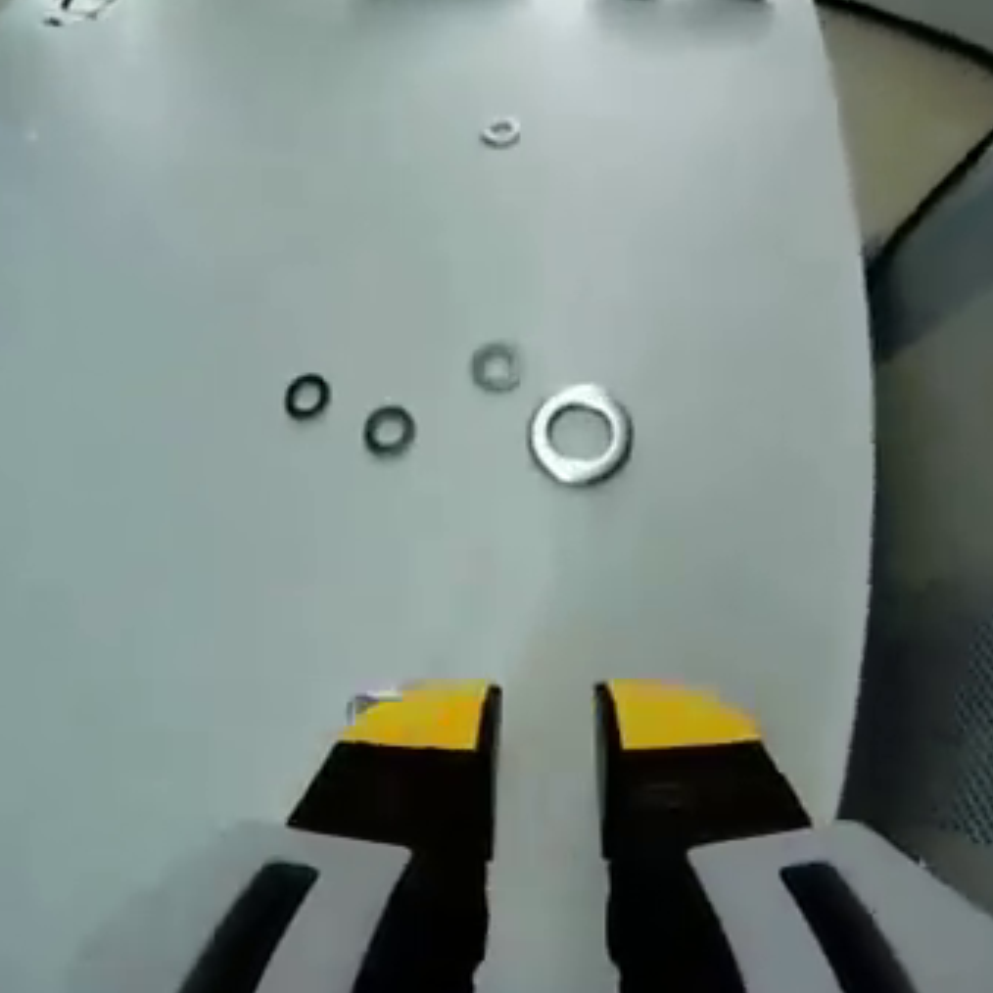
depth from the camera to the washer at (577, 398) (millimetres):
227
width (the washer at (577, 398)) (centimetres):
4
